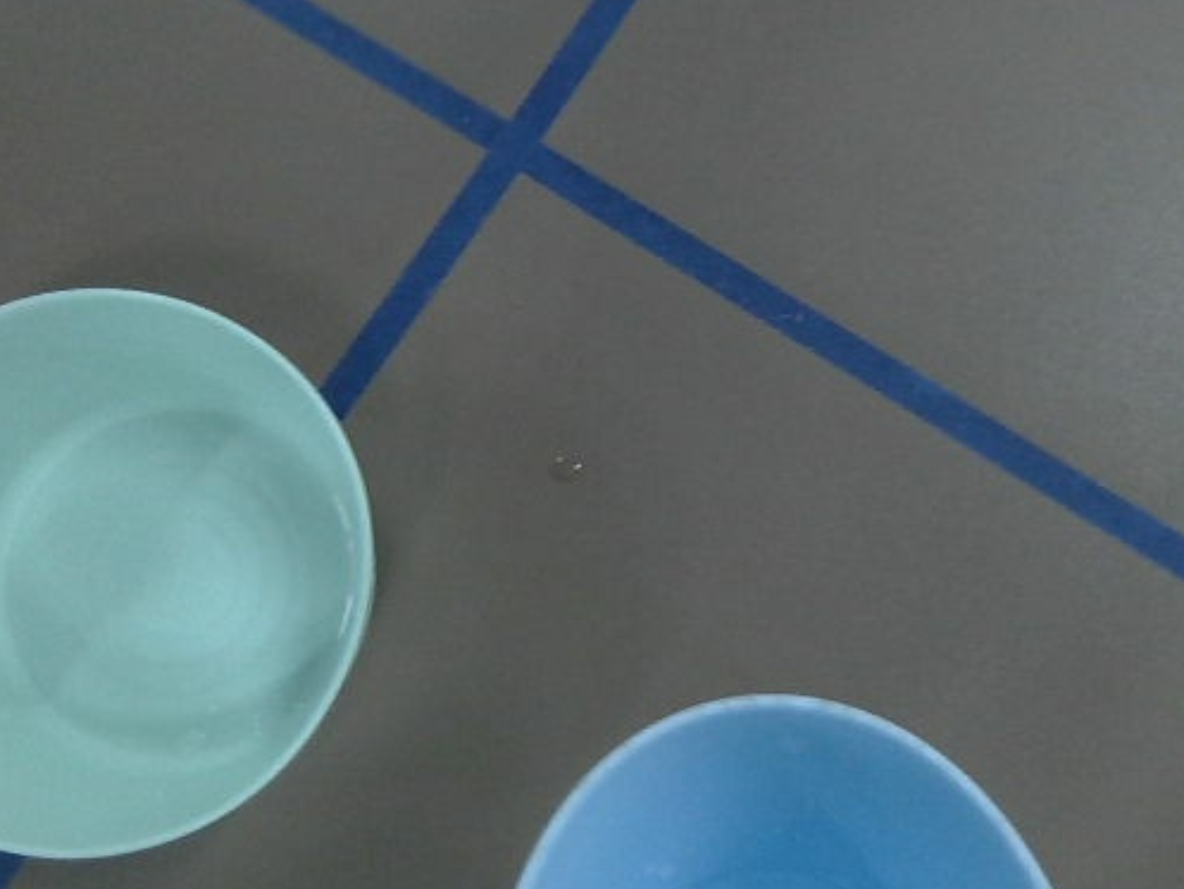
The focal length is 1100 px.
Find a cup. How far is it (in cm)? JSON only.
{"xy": [148, 546], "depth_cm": 26.4}
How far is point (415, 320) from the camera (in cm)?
27.8
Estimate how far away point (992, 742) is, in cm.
26.6
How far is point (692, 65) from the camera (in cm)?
28.9
